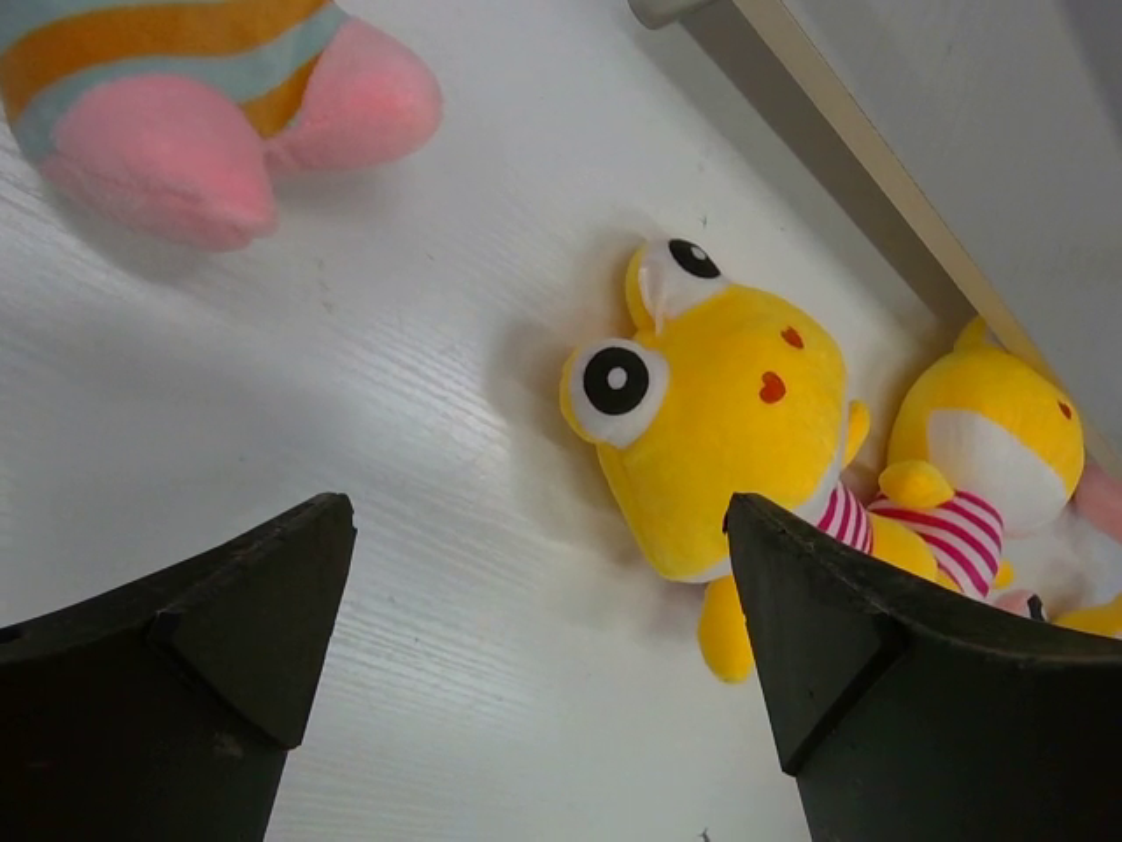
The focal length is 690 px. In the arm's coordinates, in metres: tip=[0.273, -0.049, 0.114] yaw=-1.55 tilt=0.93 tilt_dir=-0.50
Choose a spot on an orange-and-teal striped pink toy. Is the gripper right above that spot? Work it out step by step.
Orange-and-teal striped pink toy: at (162, 113)
Going straight down, the gripper lands at: (378, 446)
Error right in the image ≈ -0.064 m
Error up in the image ≈ 0.079 m
Image right, in the arm's axes = (cos(yaw), sin(yaw)) = (cos(-1.55), sin(-1.55)) = (0.021, -1.000)
Image up, in the arm's axes = (-sin(yaw), cos(yaw)) = (1.000, 0.021)
Move = error right × image right + error up × image up = -0.064 × (0.021, -1.000) + 0.079 × (1.000, 0.021) = (0.078, 0.066) m
New position = tip + move = (0.273, -0.049) + (0.078, 0.066) = (0.351, 0.017) m
Distance to move = √(0.078² + 0.066²) = 0.102 m
Lined up (within 0.02 m)? 0.102 ≥ 0.02, so no
